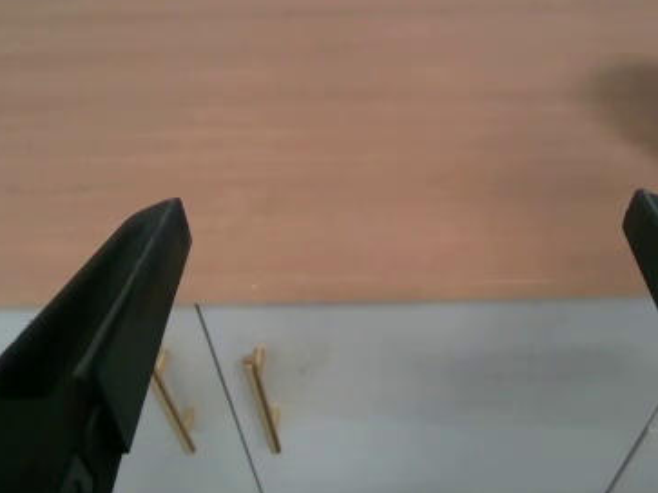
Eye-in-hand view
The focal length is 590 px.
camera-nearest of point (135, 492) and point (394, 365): point (394, 365)
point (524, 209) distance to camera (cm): 45.5
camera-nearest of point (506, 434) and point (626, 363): point (626, 363)
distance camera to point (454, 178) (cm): 48.8
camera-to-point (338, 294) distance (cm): 40.5
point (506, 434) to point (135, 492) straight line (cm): 43.4
